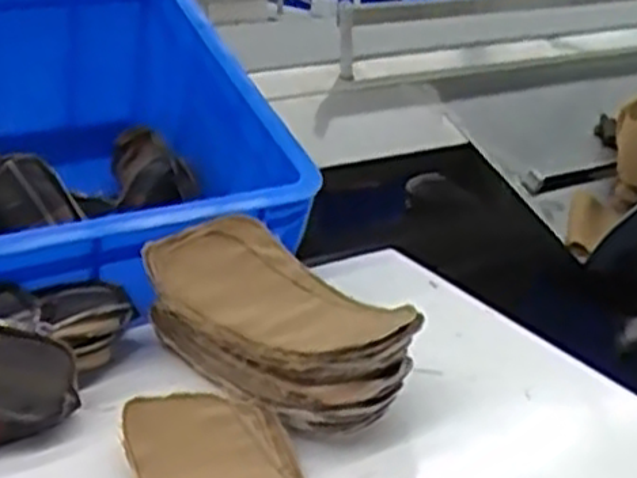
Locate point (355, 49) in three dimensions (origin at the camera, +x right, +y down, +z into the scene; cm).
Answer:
(4.6, -23.9, 113.3)

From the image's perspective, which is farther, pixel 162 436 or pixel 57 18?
pixel 57 18

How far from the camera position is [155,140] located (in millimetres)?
861

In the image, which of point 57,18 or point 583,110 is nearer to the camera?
point 57,18

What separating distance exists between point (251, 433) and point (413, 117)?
69.8cm

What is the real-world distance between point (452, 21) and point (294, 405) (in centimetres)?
83.4

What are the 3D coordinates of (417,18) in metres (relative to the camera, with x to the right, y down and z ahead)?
(0.131, -0.292, 1.190)

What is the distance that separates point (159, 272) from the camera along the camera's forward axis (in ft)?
1.949

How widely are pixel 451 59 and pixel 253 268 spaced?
721 millimetres

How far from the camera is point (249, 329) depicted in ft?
1.823

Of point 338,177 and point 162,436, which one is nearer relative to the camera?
point 162,436

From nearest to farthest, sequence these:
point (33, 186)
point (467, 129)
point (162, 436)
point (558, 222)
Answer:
point (162, 436) → point (33, 186) → point (558, 222) → point (467, 129)

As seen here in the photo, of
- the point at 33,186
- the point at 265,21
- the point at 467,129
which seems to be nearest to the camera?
the point at 33,186

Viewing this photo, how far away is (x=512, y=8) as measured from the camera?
51.18 inches

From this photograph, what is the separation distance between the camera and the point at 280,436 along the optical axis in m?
0.498

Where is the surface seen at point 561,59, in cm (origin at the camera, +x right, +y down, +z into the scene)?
(35.3, -26.1, 130.7)

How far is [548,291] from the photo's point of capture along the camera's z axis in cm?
129.0

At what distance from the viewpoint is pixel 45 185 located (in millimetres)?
751

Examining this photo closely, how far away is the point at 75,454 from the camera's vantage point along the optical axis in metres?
0.498

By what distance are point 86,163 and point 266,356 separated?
0.484 m

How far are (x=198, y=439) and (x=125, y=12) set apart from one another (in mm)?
535

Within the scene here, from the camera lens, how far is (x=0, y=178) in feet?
2.374

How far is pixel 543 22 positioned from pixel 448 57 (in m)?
0.176
